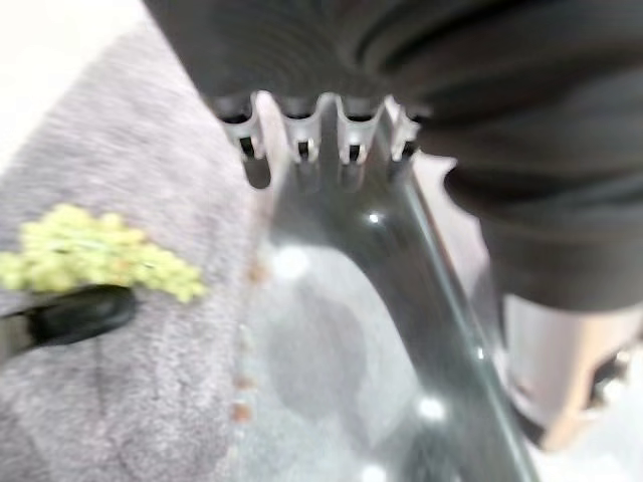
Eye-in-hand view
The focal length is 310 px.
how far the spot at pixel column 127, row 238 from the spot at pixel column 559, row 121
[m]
Best guess: 0.600 metres.
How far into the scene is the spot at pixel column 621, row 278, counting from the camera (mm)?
I'd estimate 126 millimetres.
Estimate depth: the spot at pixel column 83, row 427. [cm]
About 46.5 centimetres.
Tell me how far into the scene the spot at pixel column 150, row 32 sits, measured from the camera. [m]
Around 0.613 metres.
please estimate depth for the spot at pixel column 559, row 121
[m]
0.075 metres.
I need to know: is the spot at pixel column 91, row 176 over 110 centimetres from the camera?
no
